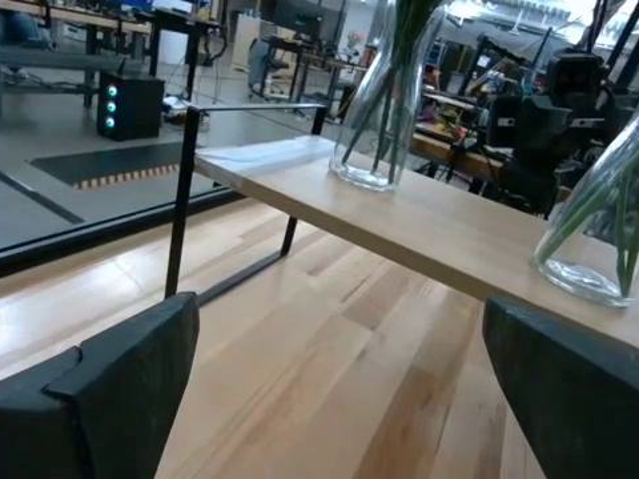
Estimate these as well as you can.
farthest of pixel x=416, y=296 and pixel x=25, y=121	Pixel x=25, y=121.
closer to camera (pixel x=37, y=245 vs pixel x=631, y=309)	Pixel x=631, y=309.
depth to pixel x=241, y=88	210.1 inches.
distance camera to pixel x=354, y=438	11.9 inches.
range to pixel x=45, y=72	126.6 inches.
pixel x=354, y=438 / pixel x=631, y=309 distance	7.6 inches.
